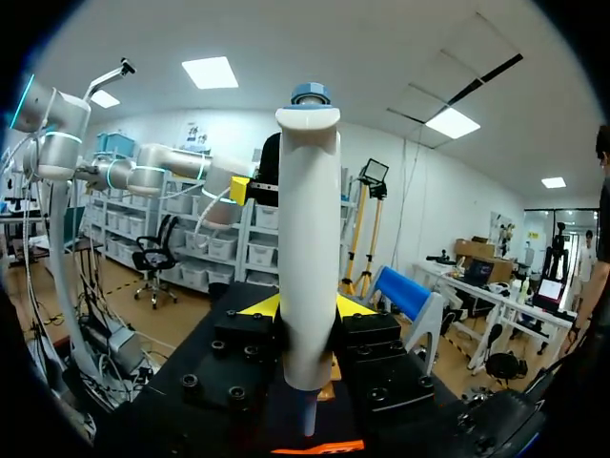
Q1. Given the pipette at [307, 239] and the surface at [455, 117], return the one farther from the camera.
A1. The surface at [455, 117]

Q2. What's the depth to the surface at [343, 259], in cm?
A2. 255 centimeters

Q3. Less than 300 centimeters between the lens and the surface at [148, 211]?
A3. Yes

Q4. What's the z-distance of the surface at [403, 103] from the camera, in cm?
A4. 188 centimeters

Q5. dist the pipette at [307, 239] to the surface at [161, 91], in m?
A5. 3.45 meters

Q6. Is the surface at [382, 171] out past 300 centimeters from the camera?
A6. No

